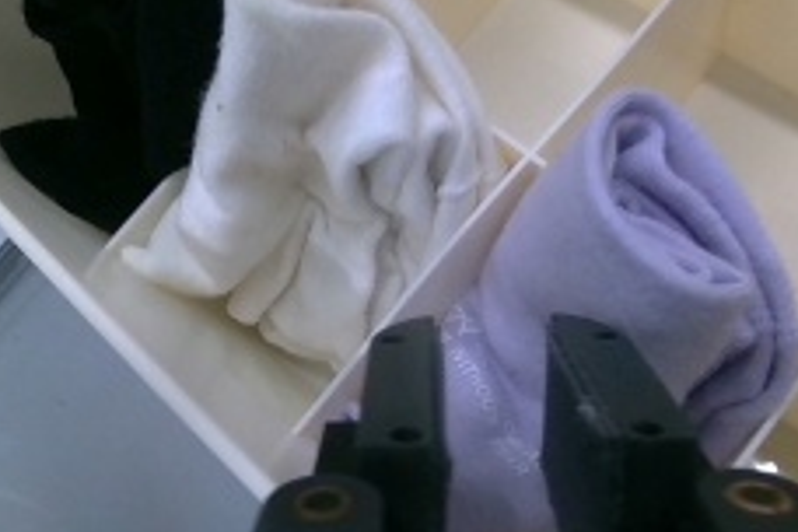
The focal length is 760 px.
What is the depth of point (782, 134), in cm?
16.9
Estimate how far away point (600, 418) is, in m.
0.075
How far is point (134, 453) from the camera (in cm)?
19.3
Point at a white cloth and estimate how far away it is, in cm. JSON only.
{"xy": [348, 166], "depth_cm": 12.2}
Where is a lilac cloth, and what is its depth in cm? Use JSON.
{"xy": [635, 250], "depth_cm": 9.6}
